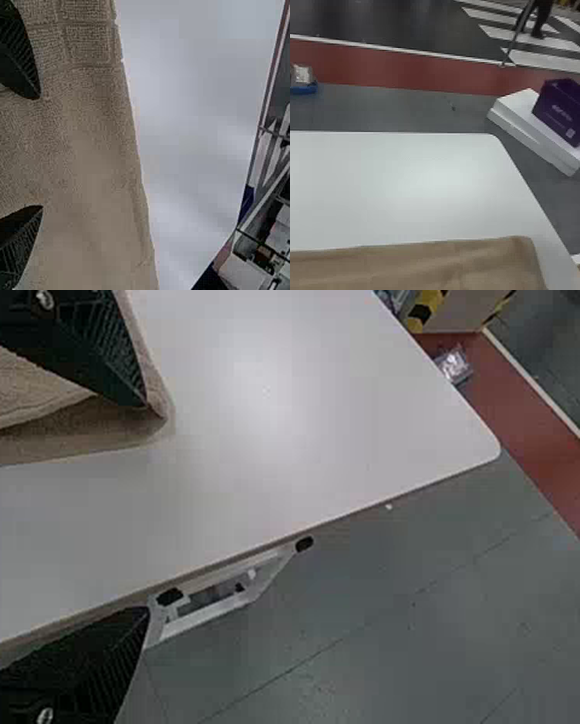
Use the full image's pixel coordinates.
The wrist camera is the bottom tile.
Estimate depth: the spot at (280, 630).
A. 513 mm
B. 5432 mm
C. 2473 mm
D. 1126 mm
D
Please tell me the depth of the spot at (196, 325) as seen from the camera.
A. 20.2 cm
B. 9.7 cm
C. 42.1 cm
C
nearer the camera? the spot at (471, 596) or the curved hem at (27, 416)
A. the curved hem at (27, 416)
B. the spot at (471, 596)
A
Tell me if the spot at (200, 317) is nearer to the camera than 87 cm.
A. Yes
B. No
A
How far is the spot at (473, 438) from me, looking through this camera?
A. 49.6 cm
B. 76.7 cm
A
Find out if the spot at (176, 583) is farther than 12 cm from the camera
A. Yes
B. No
A
